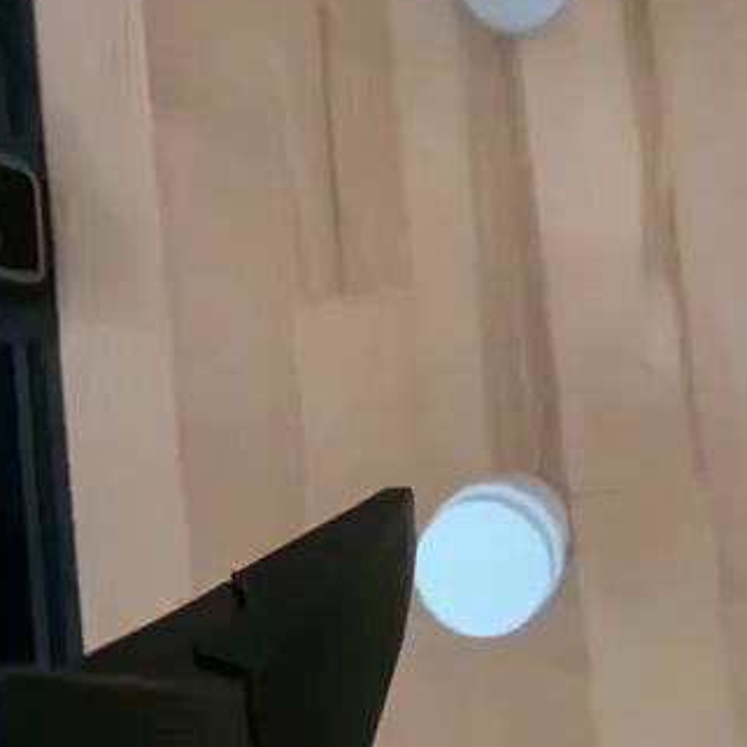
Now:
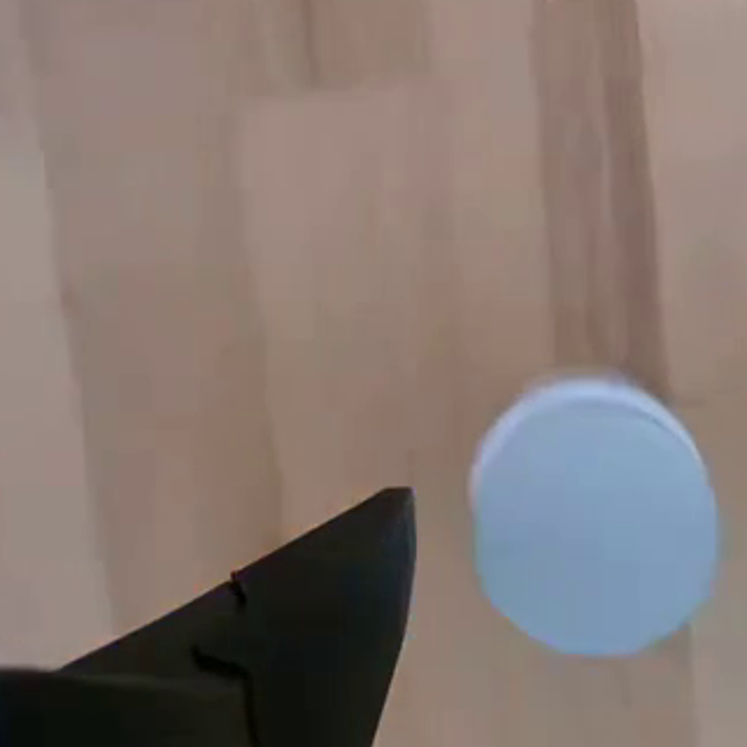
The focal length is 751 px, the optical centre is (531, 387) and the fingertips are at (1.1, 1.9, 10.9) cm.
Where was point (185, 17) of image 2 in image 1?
[263, 255]
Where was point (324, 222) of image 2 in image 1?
[343, 385]
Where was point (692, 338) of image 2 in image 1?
[582, 460]
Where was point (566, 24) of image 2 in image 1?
[498, 258]
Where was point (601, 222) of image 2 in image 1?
[522, 386]
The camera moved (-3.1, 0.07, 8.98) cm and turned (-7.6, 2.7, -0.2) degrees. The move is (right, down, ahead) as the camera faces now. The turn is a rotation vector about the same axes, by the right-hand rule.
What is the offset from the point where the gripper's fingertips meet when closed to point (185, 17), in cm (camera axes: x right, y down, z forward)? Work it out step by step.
Match in image 1: (263, 255)
Lens distortion: small
With the camera's turn undone = (263, 255) rotated by (7.6, -2.7, 0.2) degrees = (213, 145)
Shift in y = 145 - 17 = 128 px
Pixels from centre = 145 - 387 = -242 px
Depth = (focal length * move down - pixels from centre * move ahead) / shift = (751 * 0.07 - (-242) * 8.98) / 128 = (52.57 - (-2173.16)) / 128 = 2225.73 / 128 = 17.4 cm
Right of the camera ≈ -8.1 cm
Down from the camera ≈ -8.6 cm
Offset = (right, down, depth) - fingertips = (-8.1, -8.6, 17.4) - (1.1, 1.9, 10.9) = (-9.2, -10.5, 6.5) cm
Would the fingertips close on that exact spot? no
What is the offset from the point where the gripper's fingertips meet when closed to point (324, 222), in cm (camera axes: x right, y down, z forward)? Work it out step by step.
Match in image 1: (343, 385)
Lens distortion: small
With the camera's turn undone = (343, 385) rotated by (7.6, -2.7, 0.2) degrees = (303, 283)
Shift in y = 283 - 222 = 61 px
Pixels from centre = 283 - 387 = -104 px
Depth = (focal length * move down - pixels from centre * move ahead) / shift = (751 * 0.07 - (-104) * 8.98) / 61 = (52.57 - (-933.92)) / 61 = 986.49 / 61 = 16.2 cm
Right of the camera = (x - centre x) * depth / focal length = (324 - 531) * 16.2 / 751 = -4.5 cm
Down from the camera = (y - centre y) * depth / focal length = (222 - 387) * 16.2 / 751 = -3.6 cm
Offset = (right, down, depth) - fingertips = (-4.5, -3.6, 16.2) - (1.1, 1.9, 10.9) = (-5.6, -5.5, 5.3) cm
Would the fingertips close on that exact spot? no
